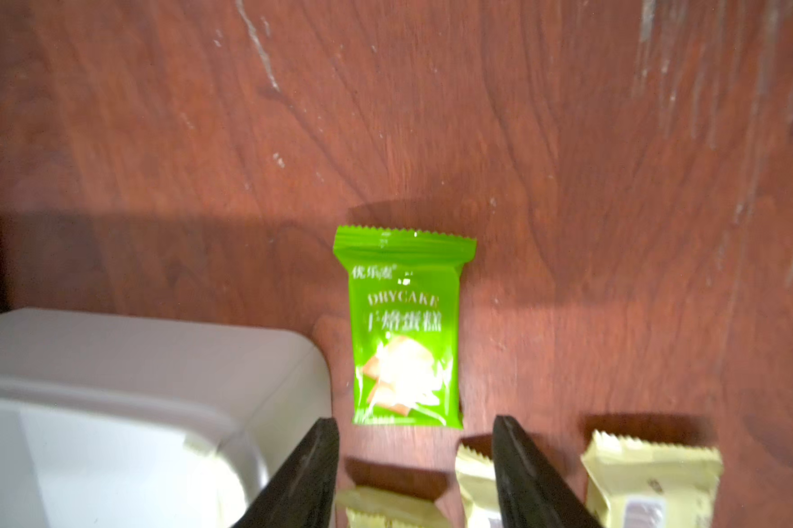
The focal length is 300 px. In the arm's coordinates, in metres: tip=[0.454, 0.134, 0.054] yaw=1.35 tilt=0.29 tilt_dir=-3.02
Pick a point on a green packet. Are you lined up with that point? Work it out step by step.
Green packet: pixel (404, 326)
Spot straight below the gripper: (429, 386)
Gap right in the picture ~ -0.010 m
Gap up in the picture ~ 0.023 m
Picture right, in the arm's axes = (cos(yaw), sin(yaw)) = (cos(1.35), sin(1.35)) = (0.219, 0.976)
Picture up, in the arm's axes = (-sin(yaw), cos(yaw)) = (-0.976, 0.219)
Move = gap right * picture right + gap up * picture up = -0.010 * (0.219, 0.976) + 0.023 * (-0.976, 0.219) = (-0.025, -0.005) m
Goal = tip + move = (0.454, 0.134) + (-0.025, -0.005) = (0.429, 0.129) m
Length of the move = sqrt((-0.025)**2 + (-0.005)**2) = 0.025 m
Lined up (within 0.02 m)? 0.025 >= 0.02, so no
